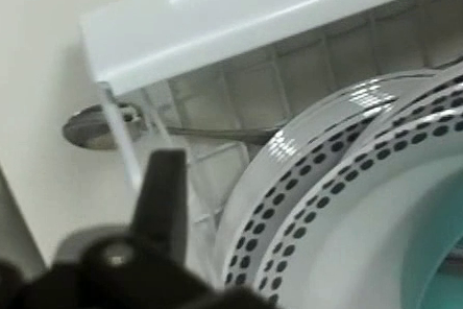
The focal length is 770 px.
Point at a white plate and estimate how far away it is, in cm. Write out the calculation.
Position in the image: (308, 147)
Endpoints: (214, 260), (378, 76)
Size in the image = sqrt((378 - 214)^2 + (260 - 76)^2) = 246 px
Real size: about 15.5 cm
Distance = focal length * real size / size in the image = 770 * 15.5 / 246 = 48.5 cm
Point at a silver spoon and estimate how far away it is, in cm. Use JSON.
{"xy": [86, 132], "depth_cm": 44.8}
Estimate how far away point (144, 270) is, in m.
0.111
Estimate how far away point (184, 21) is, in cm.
35.0
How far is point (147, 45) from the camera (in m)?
0.334
